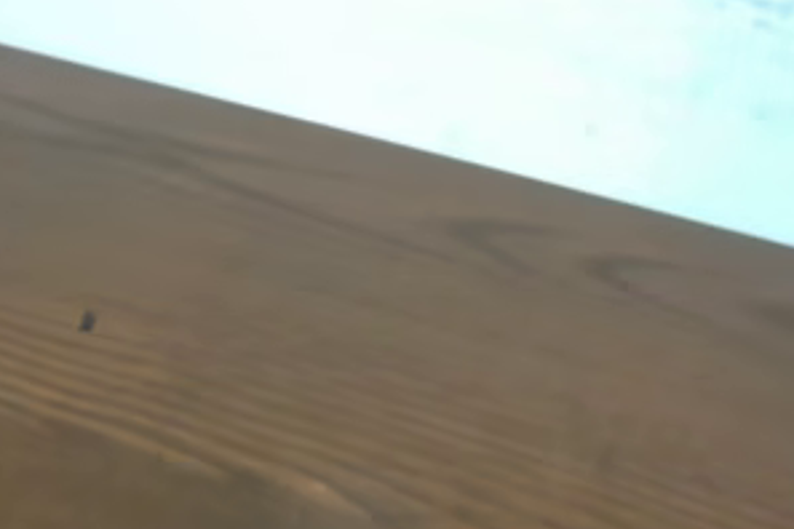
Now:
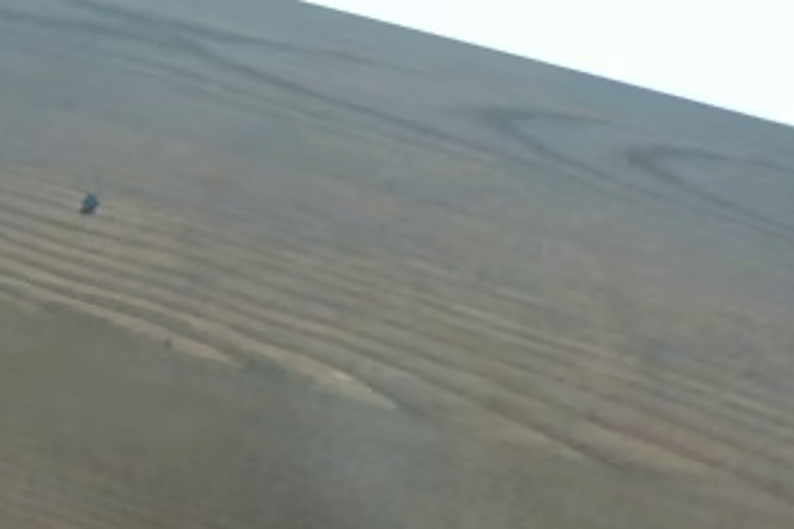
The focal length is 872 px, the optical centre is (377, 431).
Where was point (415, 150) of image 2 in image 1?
[390, 264]
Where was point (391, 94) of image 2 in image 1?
[368, 209]
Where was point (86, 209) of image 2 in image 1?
[85, 326]
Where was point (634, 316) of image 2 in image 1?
[590, 424]
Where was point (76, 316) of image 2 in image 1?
[75, 431]
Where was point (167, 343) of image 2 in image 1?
[159, 456]
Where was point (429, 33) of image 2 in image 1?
[403, 147]
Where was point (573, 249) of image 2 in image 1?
[535, 359]
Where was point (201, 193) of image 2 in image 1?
[191, 309]
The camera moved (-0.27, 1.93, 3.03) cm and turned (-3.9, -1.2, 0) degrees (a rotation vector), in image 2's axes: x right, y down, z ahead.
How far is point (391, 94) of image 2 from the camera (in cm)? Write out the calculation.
In image 1: (368, 209)
Lens distortion: small
Corrected for the turn = (368, 209) rotated by (3.9, 1.2, 0) degrees = (386, 145)
Shift in y = 145 - 94 = 51 px
Pixels from centre = 145 - 431 = -286 px
Depth = (focal length * move down - pixels from centre * move ahead) / shift = (872 * 1.93 - (-286) * 3.03) / 51 = (1682.96 - (-866.58)) / 51 = 2549.54 / 51 = 50.0 cm
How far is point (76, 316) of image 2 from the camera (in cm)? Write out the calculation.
In image 1: (75, 431)
Lens distortion: small
Corrected for the turn = (75, 431) rotated by (3.9, 1.2, 0) degrees = (95, 372)
Shift in y = 372 - 316 = 56 px
Pixels from centre = 372 - 431 = -59 px
Depth = (focal length * move down - pixels from centre * move ahead) / shift = (872 * 1.93 - (-59) * 3.03) / 56 = (1682.96 - (-178.77)) / 56 = 1861.73 / 56 = 33.2 cm
